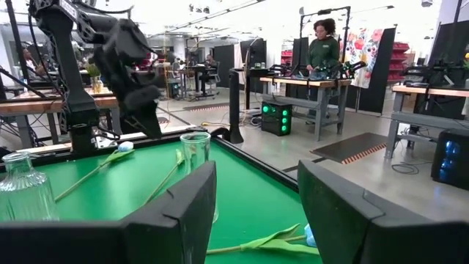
> To slip past the bottle at (26, 196) without contact, should the gripper travel along the right or left part of the frame?
(a) left
(b) right
b
> If the green stem at (233, 248) tows the bottle at (26, 196) behind it, which way is the pair heading in the image, right or left?
(a) right
(b) left
a
